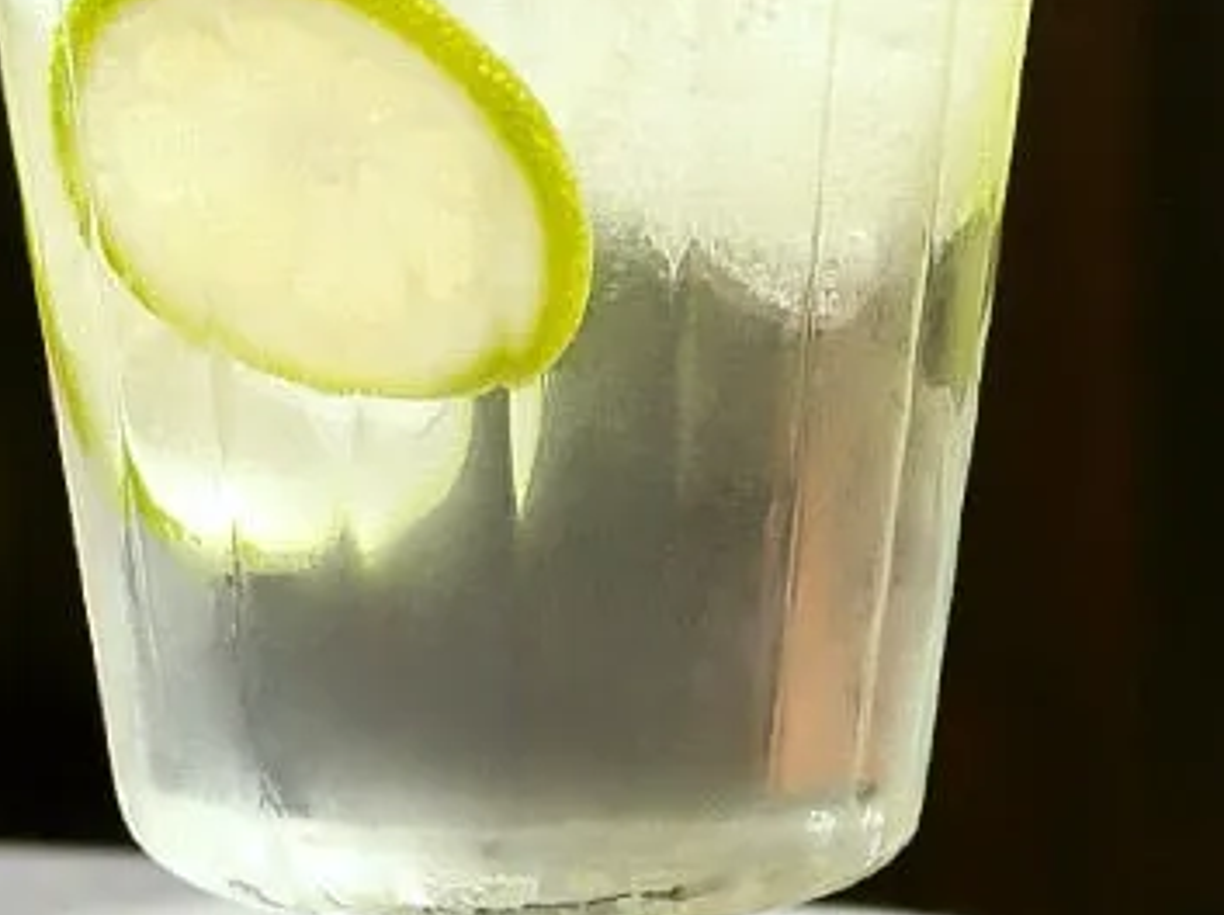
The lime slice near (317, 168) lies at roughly 617 millimeters from the camera.
